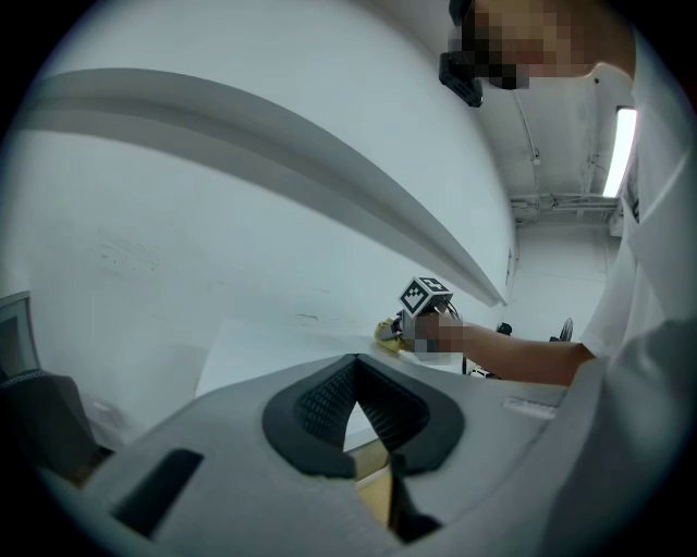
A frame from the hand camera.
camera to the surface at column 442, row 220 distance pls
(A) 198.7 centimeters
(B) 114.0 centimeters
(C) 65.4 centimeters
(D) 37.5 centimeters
C

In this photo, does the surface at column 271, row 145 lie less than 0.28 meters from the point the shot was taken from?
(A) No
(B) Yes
A

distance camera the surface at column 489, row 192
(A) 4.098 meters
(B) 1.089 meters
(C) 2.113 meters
B

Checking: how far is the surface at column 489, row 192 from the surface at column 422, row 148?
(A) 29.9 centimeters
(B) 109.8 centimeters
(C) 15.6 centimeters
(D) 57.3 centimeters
B

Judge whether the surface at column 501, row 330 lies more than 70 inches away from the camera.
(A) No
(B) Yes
B

